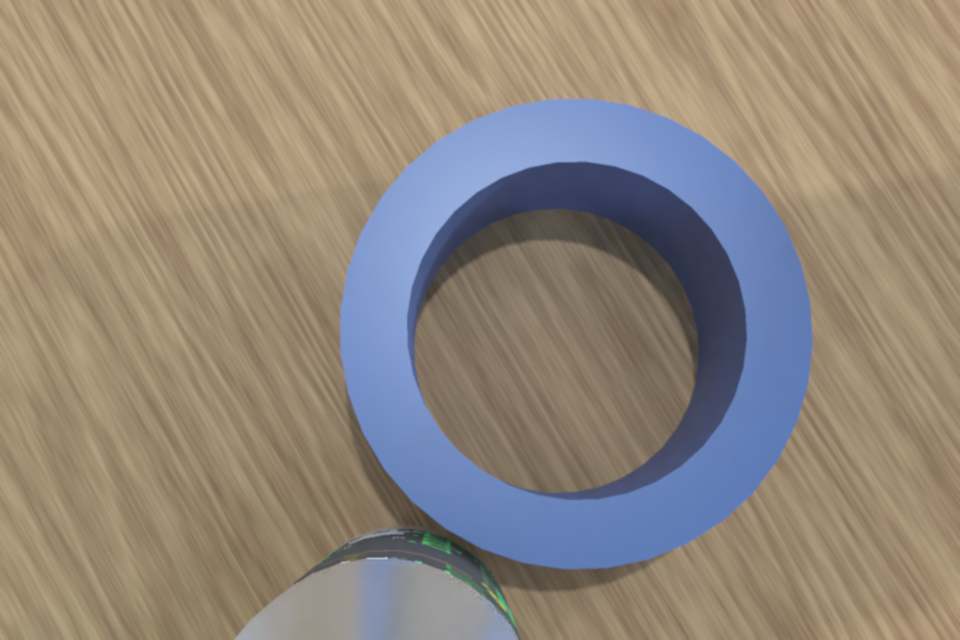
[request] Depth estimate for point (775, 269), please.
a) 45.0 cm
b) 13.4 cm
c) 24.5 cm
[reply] c
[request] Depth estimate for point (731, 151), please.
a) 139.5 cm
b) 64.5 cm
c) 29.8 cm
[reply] c
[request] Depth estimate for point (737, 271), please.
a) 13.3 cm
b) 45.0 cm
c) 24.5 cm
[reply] c
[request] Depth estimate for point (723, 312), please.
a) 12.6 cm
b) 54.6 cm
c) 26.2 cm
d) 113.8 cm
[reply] c
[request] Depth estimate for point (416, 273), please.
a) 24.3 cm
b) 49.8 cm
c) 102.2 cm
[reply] a
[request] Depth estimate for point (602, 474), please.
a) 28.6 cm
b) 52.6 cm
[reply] a
